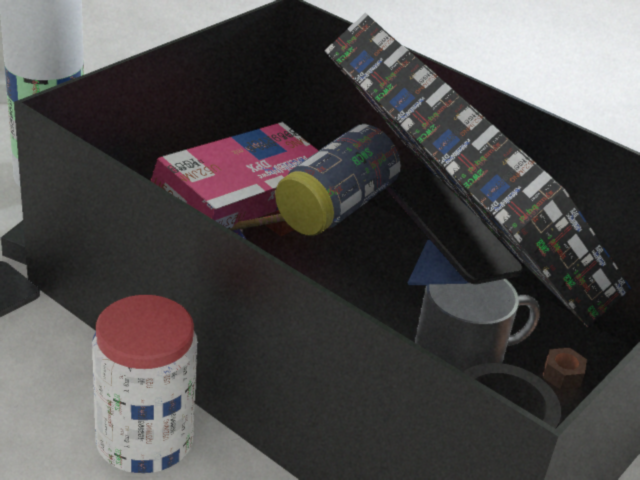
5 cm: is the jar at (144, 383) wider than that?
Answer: yes
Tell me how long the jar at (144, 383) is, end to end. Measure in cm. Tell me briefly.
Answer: Somewhere around 15.8 cm.
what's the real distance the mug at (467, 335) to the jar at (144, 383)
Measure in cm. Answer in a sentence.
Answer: I'd say 32.2 cm.
